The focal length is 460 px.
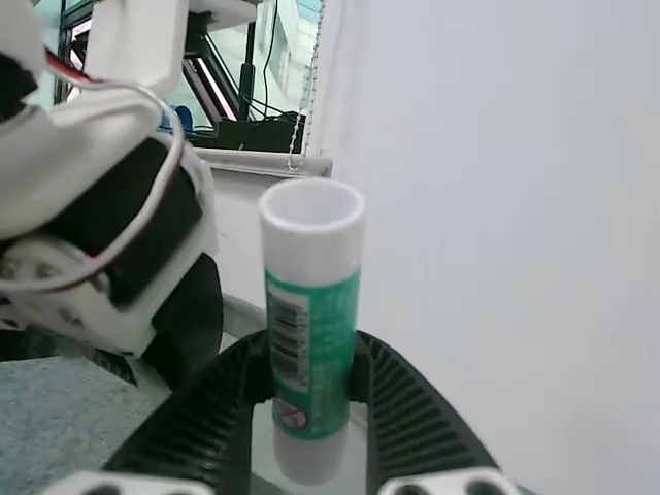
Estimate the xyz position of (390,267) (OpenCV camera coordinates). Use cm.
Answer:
(5.3, 2.1, 48.6)

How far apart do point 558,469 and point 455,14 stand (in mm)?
411

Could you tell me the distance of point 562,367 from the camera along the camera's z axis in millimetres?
385

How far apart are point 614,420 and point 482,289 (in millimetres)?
142

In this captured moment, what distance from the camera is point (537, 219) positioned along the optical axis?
0.39 metres

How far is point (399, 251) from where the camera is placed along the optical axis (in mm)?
477

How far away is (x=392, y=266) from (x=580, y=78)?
0.23 m

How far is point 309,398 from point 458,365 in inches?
14.06

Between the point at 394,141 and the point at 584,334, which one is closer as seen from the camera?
the point at 584,334

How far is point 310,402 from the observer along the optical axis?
0.378 feet

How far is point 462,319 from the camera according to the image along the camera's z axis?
43.7 cm

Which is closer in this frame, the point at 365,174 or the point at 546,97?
the point at 546,97

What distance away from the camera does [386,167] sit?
488 millimetres

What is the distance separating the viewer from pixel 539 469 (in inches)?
15.37

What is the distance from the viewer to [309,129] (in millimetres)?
567

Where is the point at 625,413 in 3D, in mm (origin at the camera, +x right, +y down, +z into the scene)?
(220, 127, 358)

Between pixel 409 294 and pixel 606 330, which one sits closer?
pixel 606 330
